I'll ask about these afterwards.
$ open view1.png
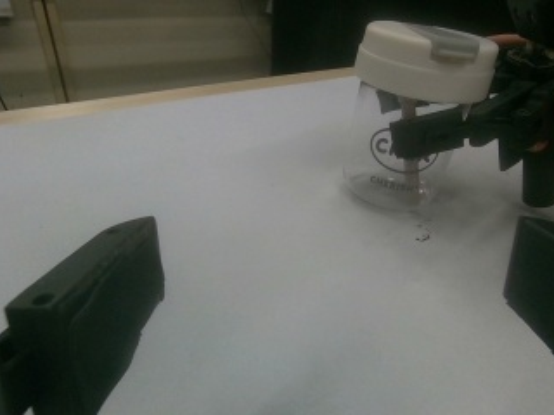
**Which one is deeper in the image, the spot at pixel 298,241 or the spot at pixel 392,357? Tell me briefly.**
The spot at pixel 298,241 is deeper.

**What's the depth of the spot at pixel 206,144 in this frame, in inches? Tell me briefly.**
13.4 inches, roughly.

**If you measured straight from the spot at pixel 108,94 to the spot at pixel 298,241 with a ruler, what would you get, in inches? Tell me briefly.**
Looks like 57.4 inches.

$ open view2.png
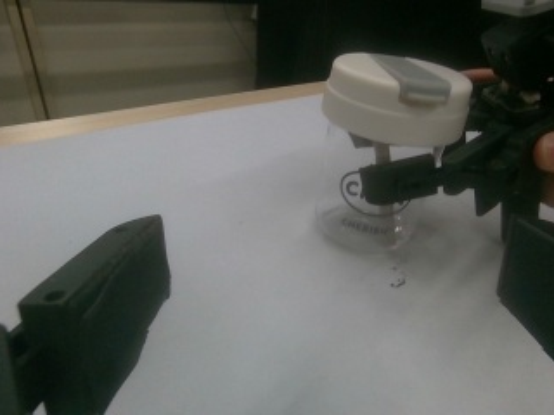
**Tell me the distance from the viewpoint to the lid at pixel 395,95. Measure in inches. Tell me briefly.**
7.2 inches, roughly.

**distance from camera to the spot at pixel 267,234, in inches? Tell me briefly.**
Depth: 10.3 inches.

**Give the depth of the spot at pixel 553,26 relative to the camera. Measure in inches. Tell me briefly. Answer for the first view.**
Close to 7.6 inches.

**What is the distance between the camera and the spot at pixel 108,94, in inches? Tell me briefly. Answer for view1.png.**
Approximately 57.4 inches.

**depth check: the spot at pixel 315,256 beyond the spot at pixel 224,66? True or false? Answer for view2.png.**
False.

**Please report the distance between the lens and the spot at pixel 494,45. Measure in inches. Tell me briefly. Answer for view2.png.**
7.5 inches from the camera.

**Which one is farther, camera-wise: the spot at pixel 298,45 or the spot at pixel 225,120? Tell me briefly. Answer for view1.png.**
The spot at pixel 298,45 is deeper.

